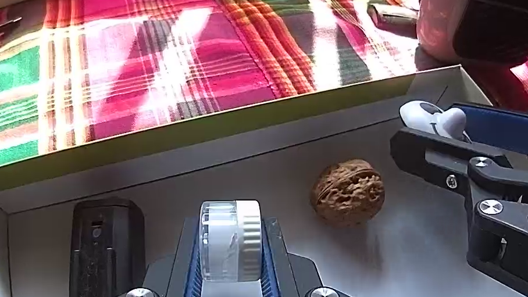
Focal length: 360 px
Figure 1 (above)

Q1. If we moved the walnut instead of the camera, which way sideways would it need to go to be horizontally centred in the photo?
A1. left

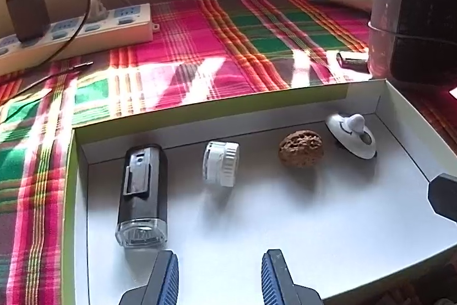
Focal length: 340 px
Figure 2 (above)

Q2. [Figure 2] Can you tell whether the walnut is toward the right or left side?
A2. right

